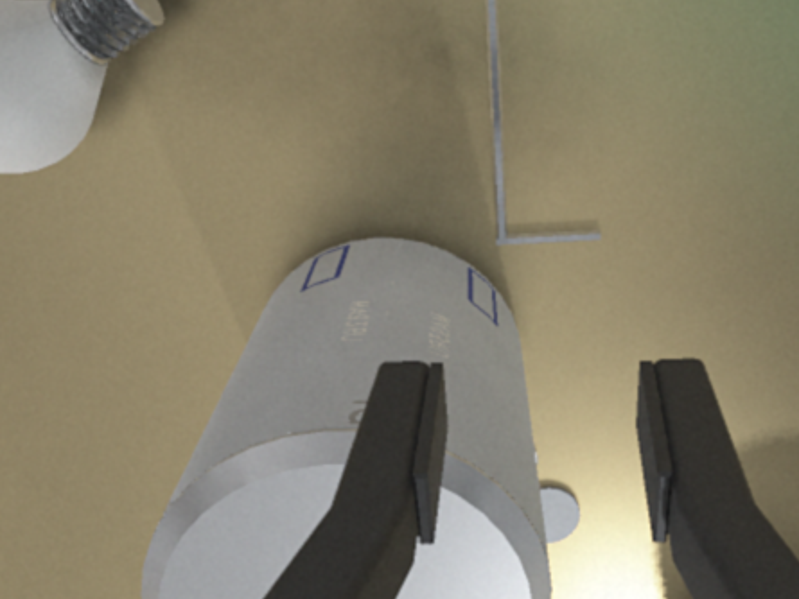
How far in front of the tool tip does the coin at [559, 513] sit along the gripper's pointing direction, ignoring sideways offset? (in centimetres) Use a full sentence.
The remaining forward travel before the fingers are even with the coin at [559, 513] is 9.9 centimetres.
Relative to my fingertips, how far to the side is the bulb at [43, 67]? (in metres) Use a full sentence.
The lateral move that lines the hand up with the bulb at [43, 67] is 0.106 metres left.
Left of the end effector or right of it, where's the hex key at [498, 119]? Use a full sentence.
In this image, the hex key at [498, 119] sits on the gripper's left.
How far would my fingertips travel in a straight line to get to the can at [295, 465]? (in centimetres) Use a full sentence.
Right now, the can at [295, 465] is 4.4 centimetres from the gripper tips.
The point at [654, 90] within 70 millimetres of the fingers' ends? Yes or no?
no
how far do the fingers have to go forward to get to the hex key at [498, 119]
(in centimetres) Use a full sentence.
Ignoring sideways offset, the hex key at [498, 119] is ahead of the fingertips along the approach axis by 11.7 centimetres.
